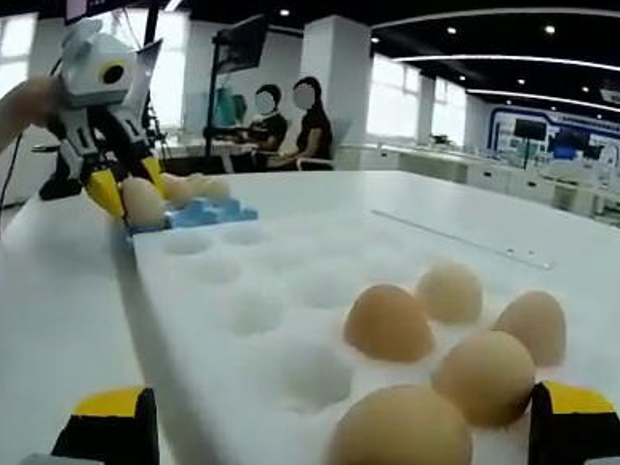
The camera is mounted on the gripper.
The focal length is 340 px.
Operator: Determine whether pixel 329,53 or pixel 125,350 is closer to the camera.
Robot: pixel 125,350
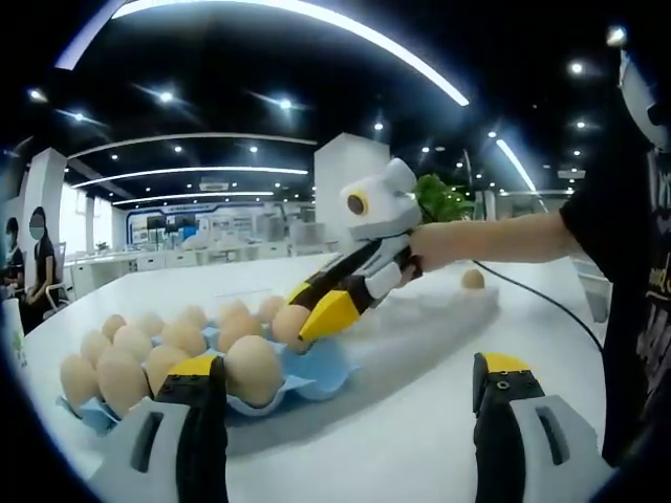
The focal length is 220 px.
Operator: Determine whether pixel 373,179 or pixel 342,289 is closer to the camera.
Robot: pixel 342,289
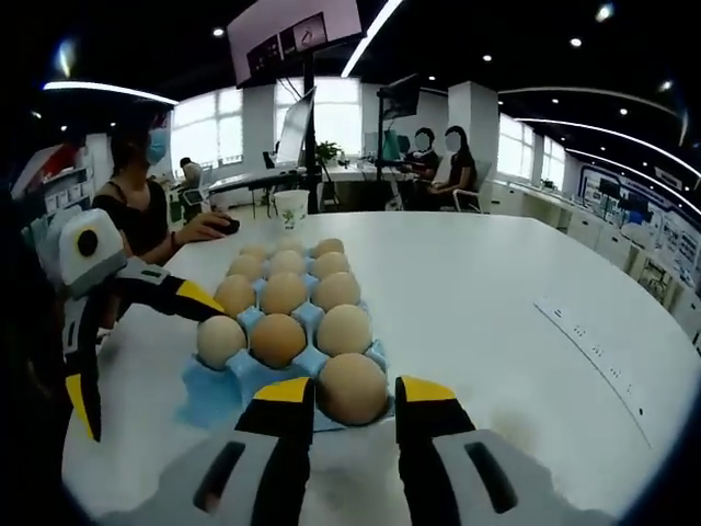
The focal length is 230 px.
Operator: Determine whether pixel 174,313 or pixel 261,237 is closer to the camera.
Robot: pixel 174,313
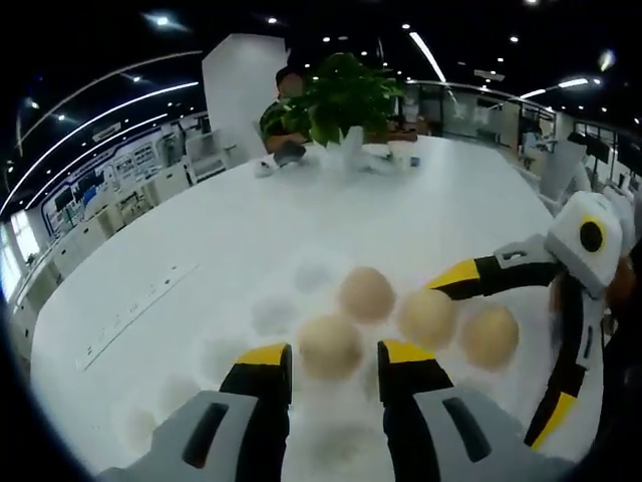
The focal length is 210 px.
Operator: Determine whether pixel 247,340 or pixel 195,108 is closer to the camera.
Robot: pixel 247,340
